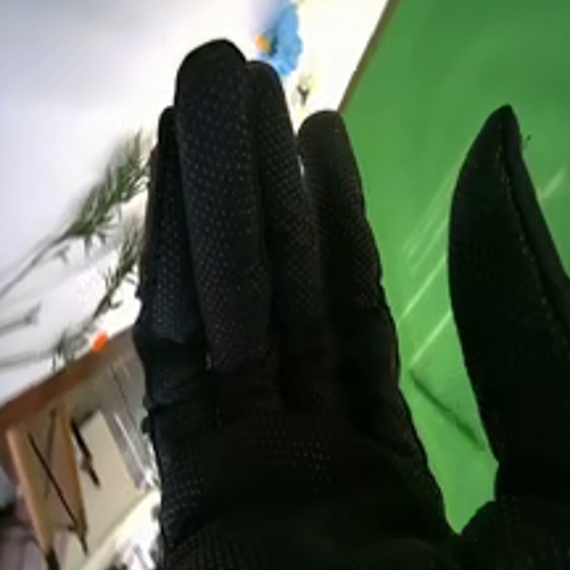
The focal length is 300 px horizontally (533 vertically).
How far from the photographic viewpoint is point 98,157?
16.4cm

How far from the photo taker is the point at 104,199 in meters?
0.177

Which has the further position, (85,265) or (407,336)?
(407,336)

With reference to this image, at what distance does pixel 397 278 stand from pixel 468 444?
516mm

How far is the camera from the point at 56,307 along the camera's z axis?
19.3 cm

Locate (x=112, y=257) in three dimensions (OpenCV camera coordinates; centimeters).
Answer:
(-11.7, -1.1, 20.2)

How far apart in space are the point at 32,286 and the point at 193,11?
5.02 inches

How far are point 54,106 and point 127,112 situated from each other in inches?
1.41

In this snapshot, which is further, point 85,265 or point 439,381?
point 439,381

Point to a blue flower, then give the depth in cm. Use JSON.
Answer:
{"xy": [283, 43], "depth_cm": 22.0}

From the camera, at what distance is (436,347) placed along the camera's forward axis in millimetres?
1293

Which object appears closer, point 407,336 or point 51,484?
point 51,484

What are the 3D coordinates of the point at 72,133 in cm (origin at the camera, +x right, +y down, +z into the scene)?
(-10.3, -4.2, 14.5)

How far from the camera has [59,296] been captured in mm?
189

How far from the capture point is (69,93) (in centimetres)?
13.6

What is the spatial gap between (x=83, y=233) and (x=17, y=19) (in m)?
0.078

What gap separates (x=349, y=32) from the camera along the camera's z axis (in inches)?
13.43

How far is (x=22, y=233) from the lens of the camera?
152mm
